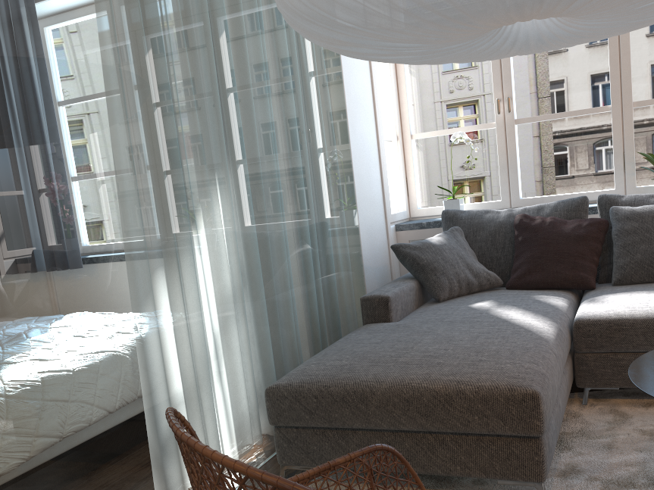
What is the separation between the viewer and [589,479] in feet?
7.16

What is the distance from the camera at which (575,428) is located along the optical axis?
2.63 meters

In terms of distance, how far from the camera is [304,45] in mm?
3343

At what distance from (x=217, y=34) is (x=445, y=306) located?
1.64 metres

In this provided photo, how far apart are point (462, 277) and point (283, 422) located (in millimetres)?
1541

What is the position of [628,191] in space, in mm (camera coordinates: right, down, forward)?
(1836, -321, 4092)

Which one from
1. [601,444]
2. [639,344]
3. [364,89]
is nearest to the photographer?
[601,444]

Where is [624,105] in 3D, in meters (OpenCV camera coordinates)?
(1.78, -0.83, 4.06)

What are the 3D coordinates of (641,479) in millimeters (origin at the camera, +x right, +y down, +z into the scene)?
(1040, 775, 2139)

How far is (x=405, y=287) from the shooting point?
3378 millimetres

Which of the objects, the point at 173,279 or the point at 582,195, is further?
the point at 582,195

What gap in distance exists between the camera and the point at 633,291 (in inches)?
124

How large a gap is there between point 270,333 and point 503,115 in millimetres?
2371

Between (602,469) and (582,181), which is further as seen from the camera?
(582,181)

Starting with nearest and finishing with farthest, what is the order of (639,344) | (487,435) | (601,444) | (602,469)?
1. (487,435)
2. (602,469)
3. (601,444)
4. (639,344)

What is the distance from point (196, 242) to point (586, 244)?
2089 mm

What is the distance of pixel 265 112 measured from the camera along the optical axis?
2939mm

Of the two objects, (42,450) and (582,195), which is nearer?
(42,450)

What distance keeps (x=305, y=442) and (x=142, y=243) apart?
890 mm

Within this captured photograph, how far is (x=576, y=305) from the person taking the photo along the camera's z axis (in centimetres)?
331

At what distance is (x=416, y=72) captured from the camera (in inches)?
2475

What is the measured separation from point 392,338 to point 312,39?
1.22 m

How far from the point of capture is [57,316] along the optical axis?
180 cm
